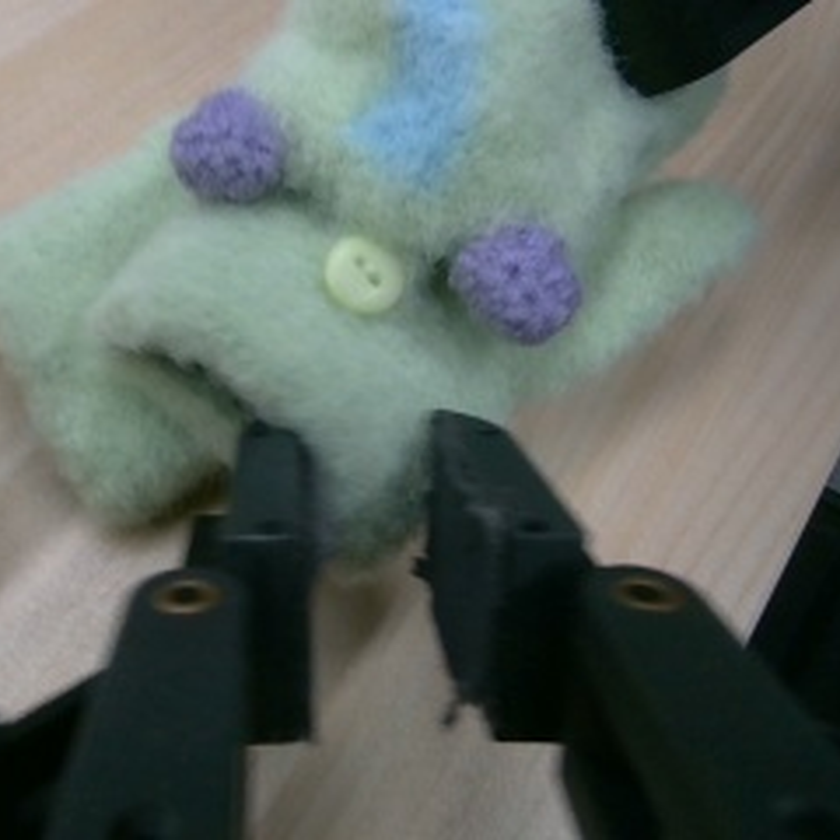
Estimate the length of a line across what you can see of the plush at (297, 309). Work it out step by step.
Physical size: about 9.8 cm
Edges: (71, 476), (618, 75)
Size in the image = sqrt((618 - 71)^2 + (476 - 75)^2) = 678 px
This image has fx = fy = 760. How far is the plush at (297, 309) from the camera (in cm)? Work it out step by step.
Distance from the camera = focal length * physical size / size in the image = 760 * 9.8 / 678 = 11.0 cm
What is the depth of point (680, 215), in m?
0.121
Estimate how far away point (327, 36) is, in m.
0.105
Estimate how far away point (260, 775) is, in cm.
10.6
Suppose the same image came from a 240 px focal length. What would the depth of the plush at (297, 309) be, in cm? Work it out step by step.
Distance from the camera = focal length * physical size / size in the image = 240 * 9.8 / 678 = 3.5 cm
